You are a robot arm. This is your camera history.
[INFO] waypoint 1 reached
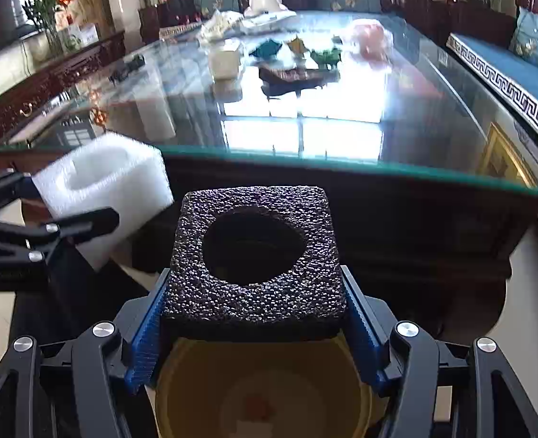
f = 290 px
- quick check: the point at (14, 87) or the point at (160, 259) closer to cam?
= point at (160, 259)
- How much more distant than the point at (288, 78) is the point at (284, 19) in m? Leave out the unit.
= 0.369
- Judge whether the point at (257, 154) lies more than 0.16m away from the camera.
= Yep
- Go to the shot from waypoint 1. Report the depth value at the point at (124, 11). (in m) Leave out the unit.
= 1.921
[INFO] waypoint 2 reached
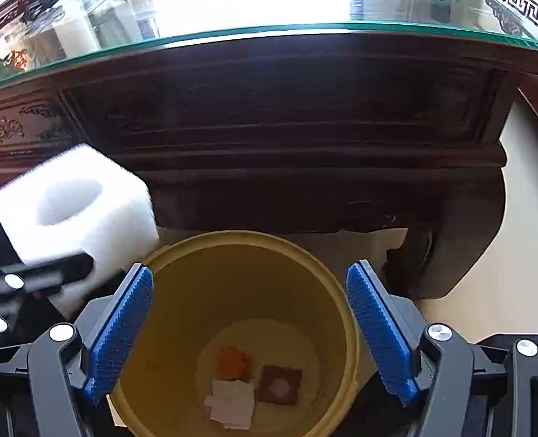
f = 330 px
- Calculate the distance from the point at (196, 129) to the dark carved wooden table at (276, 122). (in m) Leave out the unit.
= 0.083
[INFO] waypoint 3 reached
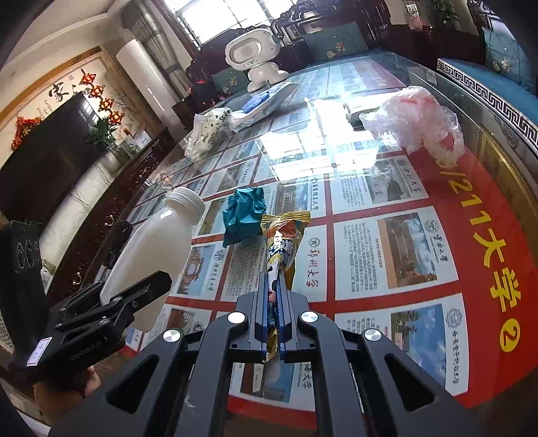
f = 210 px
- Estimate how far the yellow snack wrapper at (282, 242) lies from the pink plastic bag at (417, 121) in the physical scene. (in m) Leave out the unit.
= 0.192
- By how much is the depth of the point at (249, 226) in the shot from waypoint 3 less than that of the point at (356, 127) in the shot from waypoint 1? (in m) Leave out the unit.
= 0.095
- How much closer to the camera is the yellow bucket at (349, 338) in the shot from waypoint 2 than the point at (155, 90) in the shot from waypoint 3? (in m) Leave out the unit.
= 1.431
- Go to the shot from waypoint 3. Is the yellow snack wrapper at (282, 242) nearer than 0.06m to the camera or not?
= Nope
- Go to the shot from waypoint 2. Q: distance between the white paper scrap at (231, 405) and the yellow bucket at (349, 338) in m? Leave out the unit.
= 0.287
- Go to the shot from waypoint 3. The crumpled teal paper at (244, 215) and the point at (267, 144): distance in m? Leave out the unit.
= 0.201
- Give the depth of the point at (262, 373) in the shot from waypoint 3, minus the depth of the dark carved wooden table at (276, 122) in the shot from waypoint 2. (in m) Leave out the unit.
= -0.187
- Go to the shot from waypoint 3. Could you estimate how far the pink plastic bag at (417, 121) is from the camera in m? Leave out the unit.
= 0.154
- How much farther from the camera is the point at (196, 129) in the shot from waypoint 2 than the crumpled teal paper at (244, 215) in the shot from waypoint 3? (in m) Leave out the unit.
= 0.128
